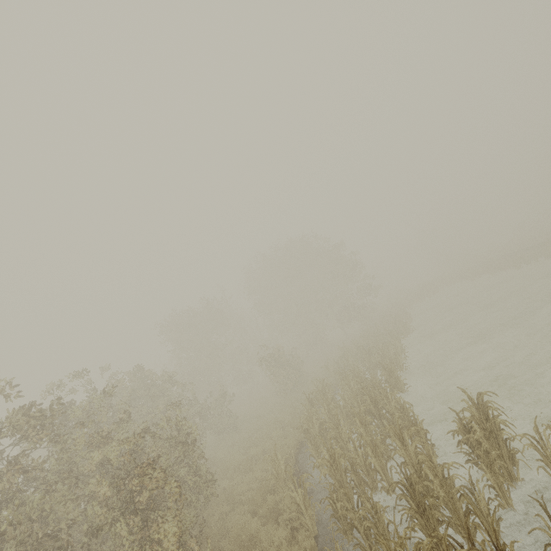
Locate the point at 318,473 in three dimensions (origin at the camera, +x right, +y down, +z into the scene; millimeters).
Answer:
(1542, 7040, 9773)

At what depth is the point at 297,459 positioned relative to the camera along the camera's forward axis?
11.4m

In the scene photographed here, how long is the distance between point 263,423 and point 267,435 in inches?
90.9

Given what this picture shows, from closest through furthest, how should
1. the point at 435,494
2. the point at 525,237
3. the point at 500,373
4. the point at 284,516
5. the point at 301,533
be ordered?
the point at 435,494, the point at 301,533, the point at 284,516, the point at 500,373, the point at 525,237

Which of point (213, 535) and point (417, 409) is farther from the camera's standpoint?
point (417, 409)

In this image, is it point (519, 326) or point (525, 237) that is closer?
point (519, 326)

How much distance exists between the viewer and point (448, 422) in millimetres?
9797

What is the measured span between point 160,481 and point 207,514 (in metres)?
4.46

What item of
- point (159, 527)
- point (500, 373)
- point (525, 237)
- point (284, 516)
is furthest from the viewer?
point (525, 237)

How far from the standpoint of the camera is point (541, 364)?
10750 mm

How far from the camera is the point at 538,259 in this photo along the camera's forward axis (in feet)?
93.1

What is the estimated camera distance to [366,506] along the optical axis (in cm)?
577

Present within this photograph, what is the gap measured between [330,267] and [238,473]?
80.1 feet

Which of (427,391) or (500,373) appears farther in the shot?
(427,391)

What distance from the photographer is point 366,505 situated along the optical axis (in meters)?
5.77

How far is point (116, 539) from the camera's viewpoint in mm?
6293

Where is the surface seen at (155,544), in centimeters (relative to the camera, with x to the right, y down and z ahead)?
(-270, 604, 618)

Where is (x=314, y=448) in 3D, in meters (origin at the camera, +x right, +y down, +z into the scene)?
(1.38, 6.09, 9.72)

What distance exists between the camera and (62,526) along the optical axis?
594cm

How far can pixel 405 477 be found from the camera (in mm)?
5781
